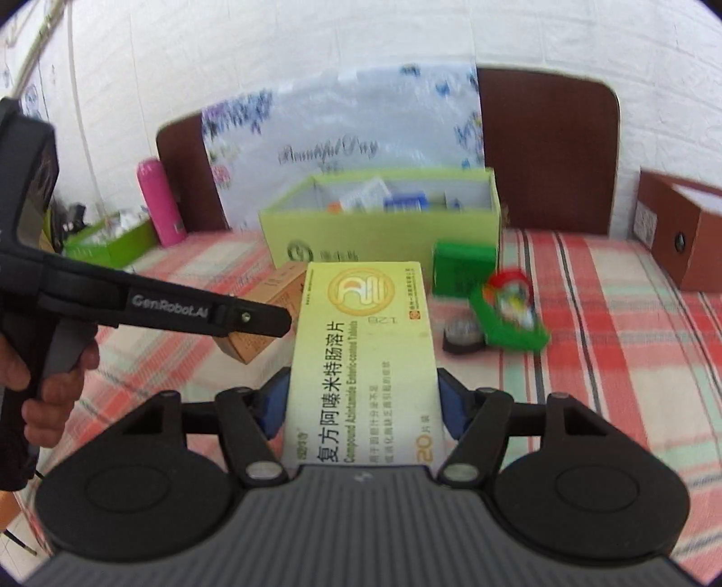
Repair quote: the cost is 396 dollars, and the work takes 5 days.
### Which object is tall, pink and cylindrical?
It is a pink bottle.

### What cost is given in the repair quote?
The repair quote gives a cost of 396 dollars.

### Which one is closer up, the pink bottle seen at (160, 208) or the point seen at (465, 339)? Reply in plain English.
the point seen at (465, 339)

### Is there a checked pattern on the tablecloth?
Yes, it is checked.

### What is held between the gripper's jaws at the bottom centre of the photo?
It is a yellow medicine box with Chinese writing on it.

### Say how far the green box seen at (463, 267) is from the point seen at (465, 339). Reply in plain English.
My estimate is 0.079m.

